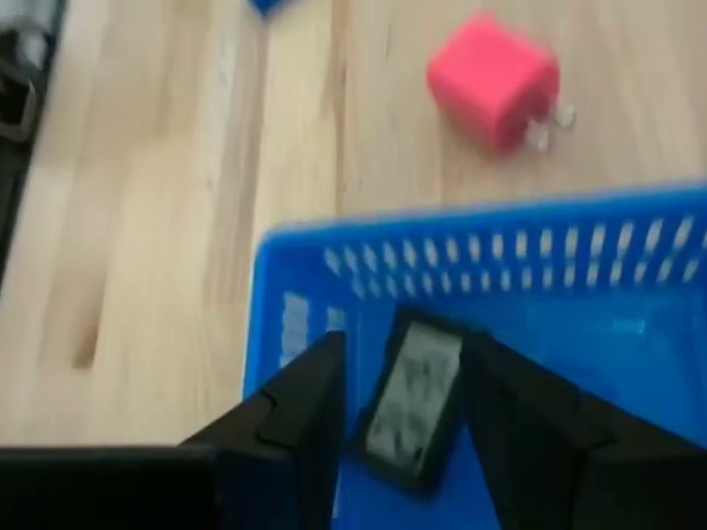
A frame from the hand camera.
Query: distance from camera to the surface at (607,58)?
A: 9.4 centimeters
B: 19.2 centimeters
Result: B: 19.2 centimeters
Query: Work out how much farther the surface at (124,69) lies from the camera than the surface at (93,379) does.
A: 3.7 centimeters
B: 23.4 centimeters
C: 12.7 centimeters
D: 6.8 centimeters
Result: D: 6.8 centimeters
Query: Depth of the surface at (366,43) minus depth of the surface at (530,69)?
A: 7.5 centimeters
B: 4.5 centimeters
Result: A: 7.5 centimeters
